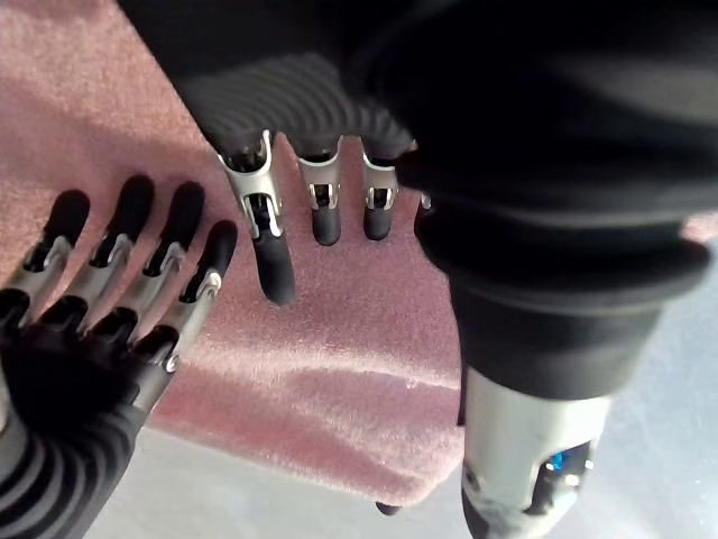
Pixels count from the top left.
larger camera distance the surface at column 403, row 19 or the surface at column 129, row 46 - the surface at column 129, row 46
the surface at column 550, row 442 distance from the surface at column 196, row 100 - 10.5 centimetres
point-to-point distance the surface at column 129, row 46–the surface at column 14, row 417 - 15.2 centimetres
